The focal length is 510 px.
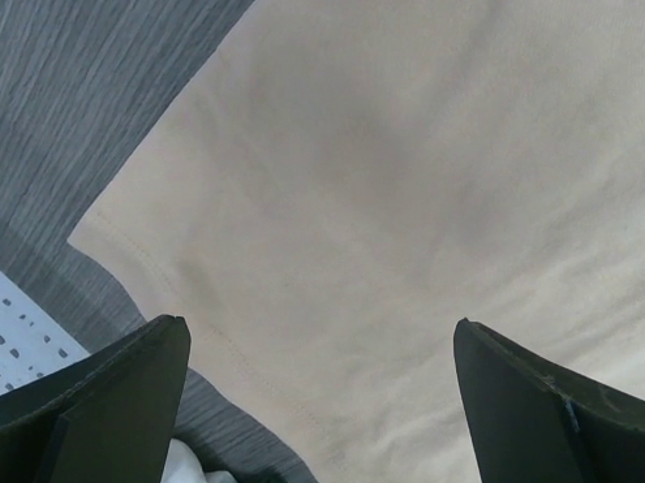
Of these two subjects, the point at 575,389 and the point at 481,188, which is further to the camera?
the point at 481,188

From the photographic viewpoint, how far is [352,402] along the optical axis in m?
0.22

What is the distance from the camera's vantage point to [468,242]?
17.4 centimetres

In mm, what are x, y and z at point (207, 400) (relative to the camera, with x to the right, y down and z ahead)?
(-57, 79, 250)

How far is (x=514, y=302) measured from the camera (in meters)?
0.18

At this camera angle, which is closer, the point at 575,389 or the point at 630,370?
the point at 575,389

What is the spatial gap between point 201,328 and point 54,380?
0.449ft

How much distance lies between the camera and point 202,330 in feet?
0.76

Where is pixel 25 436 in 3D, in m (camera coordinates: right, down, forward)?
(-0.040, 0.027, 0.068)

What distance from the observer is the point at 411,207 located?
0.17 m

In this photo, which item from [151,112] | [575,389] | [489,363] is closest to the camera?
[575,389]

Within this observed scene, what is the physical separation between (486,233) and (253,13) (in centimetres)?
10.4

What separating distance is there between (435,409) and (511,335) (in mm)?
48

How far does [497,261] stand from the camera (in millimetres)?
173

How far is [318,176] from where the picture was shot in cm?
18.1

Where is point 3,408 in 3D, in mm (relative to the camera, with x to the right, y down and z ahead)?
(-51, 27, 80)

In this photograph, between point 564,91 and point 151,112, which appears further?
point 151,112

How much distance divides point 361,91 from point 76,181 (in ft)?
0.42

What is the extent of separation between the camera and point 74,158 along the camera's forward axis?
0.21 m

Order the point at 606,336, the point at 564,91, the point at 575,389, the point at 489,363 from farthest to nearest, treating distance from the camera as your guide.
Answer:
the point at 606,336, the point at 564,91, the point at 489,363, the point at 575,389

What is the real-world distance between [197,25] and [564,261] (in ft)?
0.47

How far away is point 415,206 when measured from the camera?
0.17 meters

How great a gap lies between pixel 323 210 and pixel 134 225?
8.6 cm
